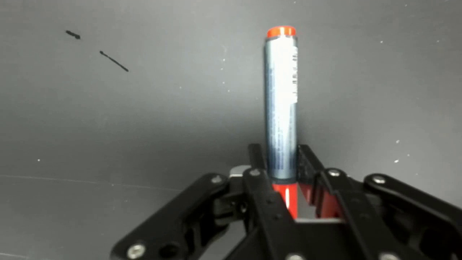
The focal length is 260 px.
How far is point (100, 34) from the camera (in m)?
0.177
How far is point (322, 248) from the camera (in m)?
0.083
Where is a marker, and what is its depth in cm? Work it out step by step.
Position in the image: (281, 49)
Edges: (266, 122), (295, 122)
Size in pixels = 295 - 266 = 29 px
Physical size ≈ 1.9 cm
Distance = focal length * physical size / size in pixels = 260 * 1.9 / 29 = 17.0 cm
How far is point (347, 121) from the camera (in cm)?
18.0
